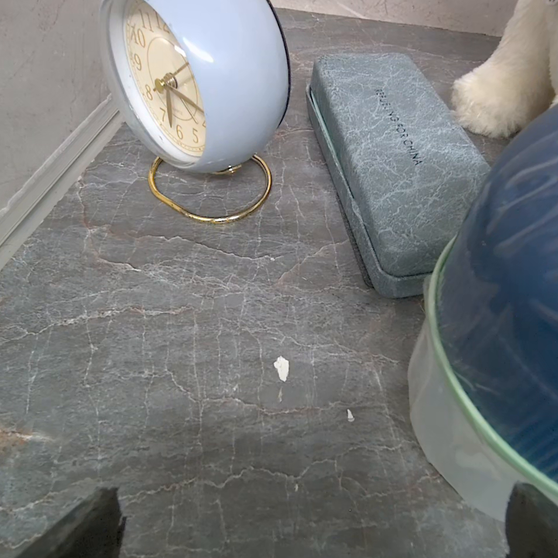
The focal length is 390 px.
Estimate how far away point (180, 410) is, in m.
0.159
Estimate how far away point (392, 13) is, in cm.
37.3
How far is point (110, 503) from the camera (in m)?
0.094
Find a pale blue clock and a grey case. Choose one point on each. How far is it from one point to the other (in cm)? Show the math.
Pale blue clock: pixel (195, 71), depth ≈ 16.6 cm
Grey case: pixel (396, 164), depth ≈ 19.5 cm
Gap across the image ≈ 9.5 cm
Depth gap = 19.5 − 16.6 = 2.9 cm
Distance = √(gap across the image² + depth gap²) = √(9.5² + 2.9²) = 9.9 cm
